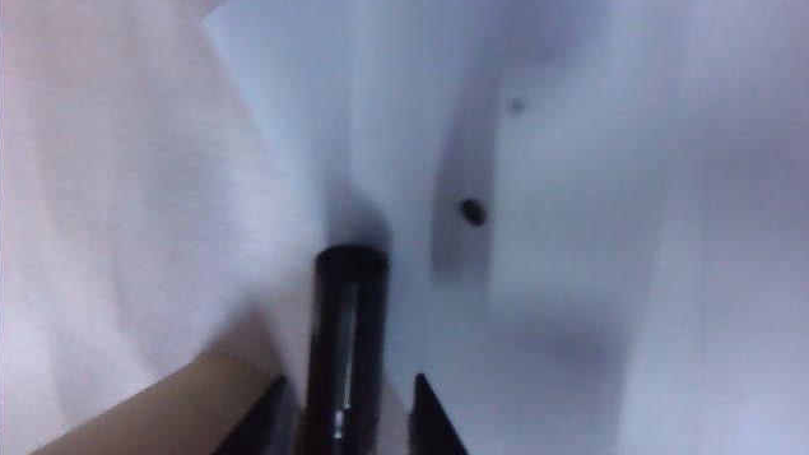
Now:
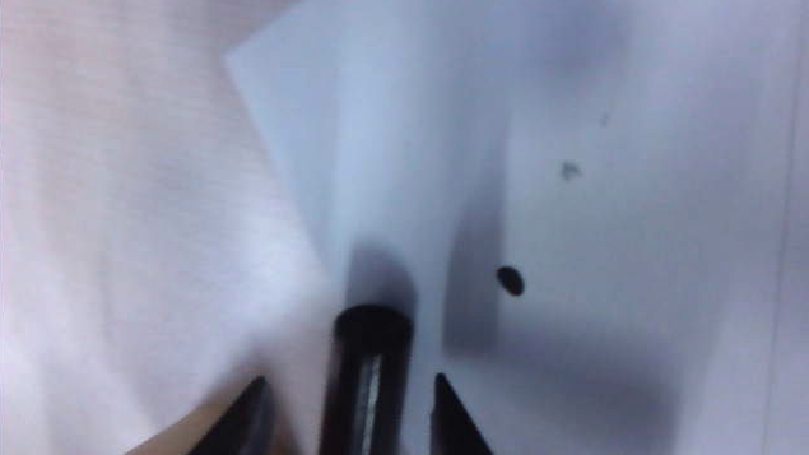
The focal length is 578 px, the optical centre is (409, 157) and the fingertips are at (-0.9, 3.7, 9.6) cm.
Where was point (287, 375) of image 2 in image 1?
[278, 317]
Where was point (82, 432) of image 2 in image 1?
[89, 392]
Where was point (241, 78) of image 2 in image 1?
[216, 38]
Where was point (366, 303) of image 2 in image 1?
[344, 244]
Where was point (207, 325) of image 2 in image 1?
[202, 277]
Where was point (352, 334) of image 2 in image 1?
[331, 271]
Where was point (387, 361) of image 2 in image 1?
[364, 288]
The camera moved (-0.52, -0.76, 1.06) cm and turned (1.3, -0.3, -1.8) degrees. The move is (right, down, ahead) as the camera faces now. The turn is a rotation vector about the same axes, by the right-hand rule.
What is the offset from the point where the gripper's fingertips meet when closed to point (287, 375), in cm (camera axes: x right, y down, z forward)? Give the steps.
Same point in image 1: (278, 317)
Lens distortion: small
Without the rotation = (278, 317) rotated by (-1.3, 0.3, 1.8) degrees = (275, 327)
Parallax in y = 327 - 375 = -48 px
Pixels from centre = 327 - 157 = 170 px
Depth = (focal length · move down - pixels from centre · move ahead) / parallax = (578 · (-0.76) - 170 · 1.06) / (-48) = (-439.28 - 180.2) / (-48) = -619.48 / (-48) = 12.9 cm
Right of the camera = (x - centre x) · depth / focal length = (287 - 409) · 12.9 / 578 = -2.7 cm
Down from the camera = (y - centre y) · depth / focal length = (375 - 157) · 12.9 / 578 = 4.9 cm
Offset = (right, down, depth) - fingertips = (-2.7, 4.9, 12.9) - (-0.9, 3.7, 9.6) = (-1.8, 1.2, 3.3) cm
Between the fingers? no
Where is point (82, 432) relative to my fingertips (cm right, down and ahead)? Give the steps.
Same point in image 1: (89, 392)
Lens distortion: small
Without the rotation = (89, 392) rotated by (-1.3, 0.3, 1.8) degrees = (83, 396)
Parallax in y = 396 - 432 = -36 px
Pixels from centre = 396 - 157 = 239 px
Depth = (focal length · move down - pixels from centre · move ahead) / parallax = (578 · (-0.76) - 239 · 1.06) / (-36) = (-439.28 - 253.34) / (-36) = -692.62 / (-36) = 19.2 cm
Right of the camera = (x - centre x) · depth / focal length = (82 - 409) · 19.2 / 578 = -10.9 cm
Down from the camera = (y - centre y) · depth / focal length = (432 - 157) · 19.2 / 578 = 9.1 cm
Offset = (right, down, depth) - fingertips = (-10.9, 9.1, 19.2) - (-0.9, 3.7, 9.6) = (-10.0, 5.4, 9.6) cm
Between the fingers? no
